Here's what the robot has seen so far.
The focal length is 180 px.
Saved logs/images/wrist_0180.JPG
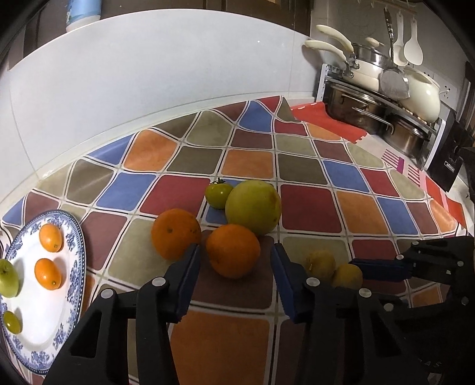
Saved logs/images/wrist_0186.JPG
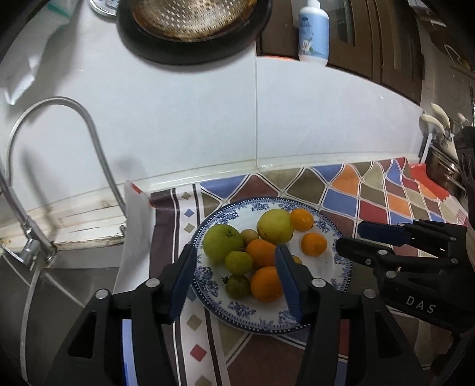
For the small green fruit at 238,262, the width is 30 mm.
